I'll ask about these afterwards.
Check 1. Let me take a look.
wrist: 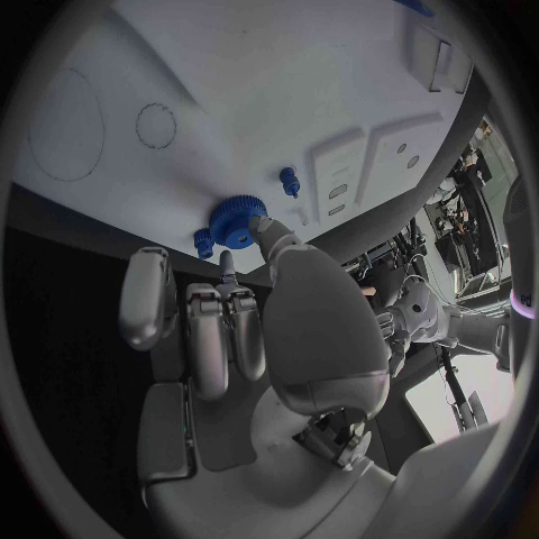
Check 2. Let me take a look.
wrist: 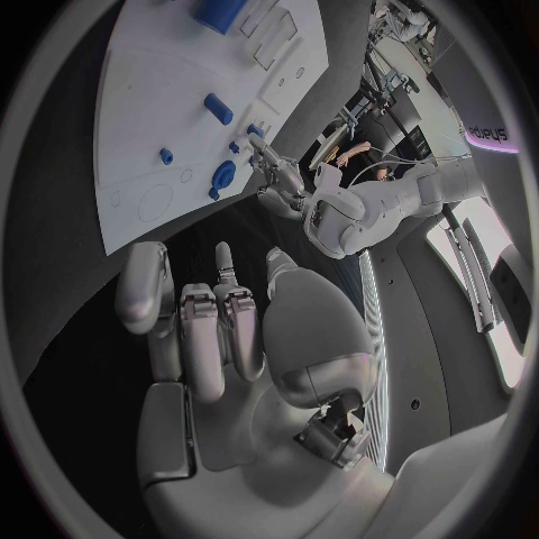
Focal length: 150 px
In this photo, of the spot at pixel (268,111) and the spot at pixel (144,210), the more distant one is the spot at pixel (268,111).
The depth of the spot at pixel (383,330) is 142.8cm.
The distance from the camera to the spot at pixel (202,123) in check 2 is 15.0cm.
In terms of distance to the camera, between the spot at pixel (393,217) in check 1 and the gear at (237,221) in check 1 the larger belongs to the spot at pixel (393,217) in check 1.
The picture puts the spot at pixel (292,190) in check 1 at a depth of 11.5cm.
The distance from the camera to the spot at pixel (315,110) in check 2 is 38.2cm.
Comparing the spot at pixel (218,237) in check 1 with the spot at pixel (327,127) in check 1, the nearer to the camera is the spot at pixel (327,127) in check 1.
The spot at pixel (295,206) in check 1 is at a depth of 16.6cm.
